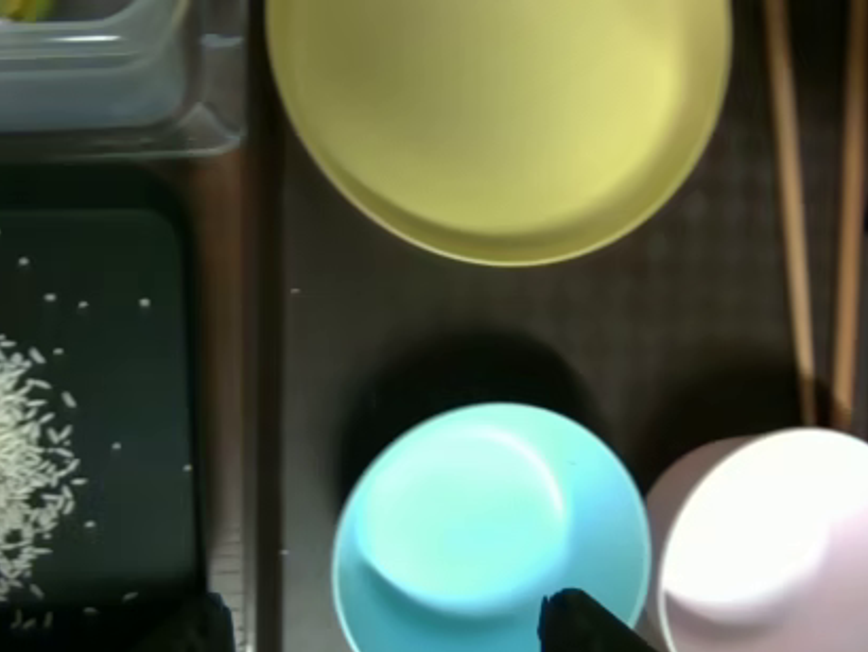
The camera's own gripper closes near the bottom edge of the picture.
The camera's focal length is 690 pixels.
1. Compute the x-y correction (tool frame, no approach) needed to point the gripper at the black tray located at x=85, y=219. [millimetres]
Slide 114 mm left and 12 mm up.
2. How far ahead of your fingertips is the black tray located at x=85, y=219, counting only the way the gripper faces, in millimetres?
197 mm more.
